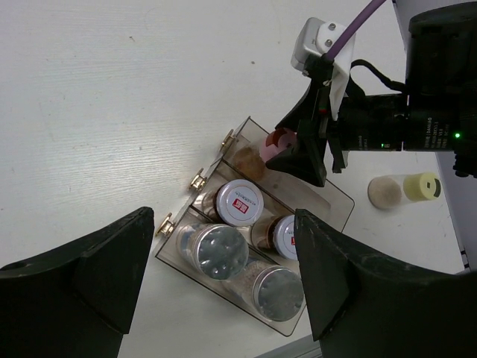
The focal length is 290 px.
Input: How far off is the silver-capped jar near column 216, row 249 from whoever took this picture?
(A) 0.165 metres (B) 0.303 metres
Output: (B)
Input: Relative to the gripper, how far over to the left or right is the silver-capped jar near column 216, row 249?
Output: left 0.012 metres
